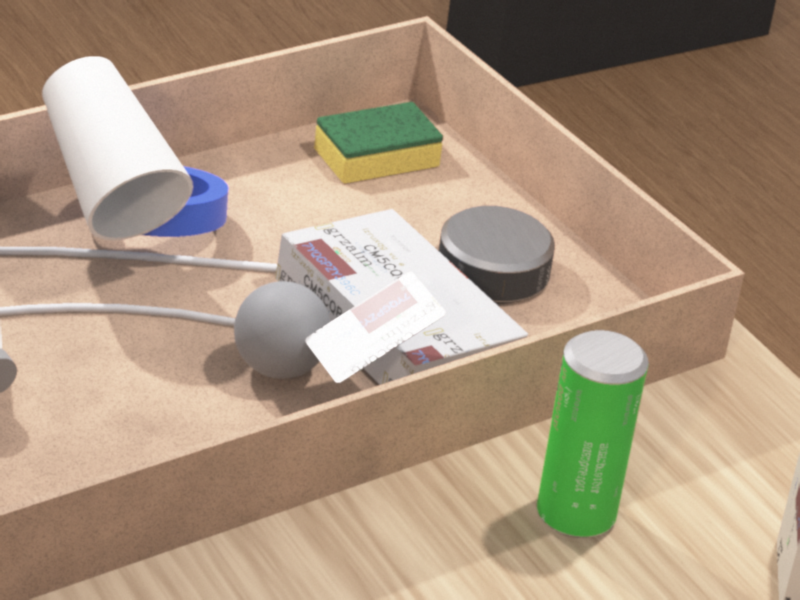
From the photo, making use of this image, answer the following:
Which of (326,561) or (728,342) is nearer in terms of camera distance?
(326,561)

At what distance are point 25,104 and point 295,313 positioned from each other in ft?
5.623

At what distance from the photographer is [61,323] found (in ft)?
5.428

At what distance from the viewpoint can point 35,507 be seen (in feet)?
4.561

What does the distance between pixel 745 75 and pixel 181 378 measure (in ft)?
6.659

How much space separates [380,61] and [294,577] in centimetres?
57.6

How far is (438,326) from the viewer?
1.627 meters

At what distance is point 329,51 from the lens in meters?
1.875

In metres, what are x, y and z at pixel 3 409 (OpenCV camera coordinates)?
(-0.263, 0.073, 1.571)

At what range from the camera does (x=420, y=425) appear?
5.093ft

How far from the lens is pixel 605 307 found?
5.706 ft

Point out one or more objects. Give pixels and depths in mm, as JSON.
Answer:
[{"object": "can", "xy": [499, 251], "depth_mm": 1722}, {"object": "sponge", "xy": [378, 142], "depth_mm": 1837}]

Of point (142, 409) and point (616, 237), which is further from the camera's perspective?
point (616, 237)

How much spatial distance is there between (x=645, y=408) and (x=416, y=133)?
331 millimetres

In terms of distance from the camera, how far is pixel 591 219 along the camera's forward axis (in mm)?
1793

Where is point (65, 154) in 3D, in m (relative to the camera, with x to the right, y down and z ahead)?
(-0.235, -0.102, 1.660)

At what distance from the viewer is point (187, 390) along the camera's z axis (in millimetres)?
1608

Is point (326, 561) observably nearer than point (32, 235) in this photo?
Yes
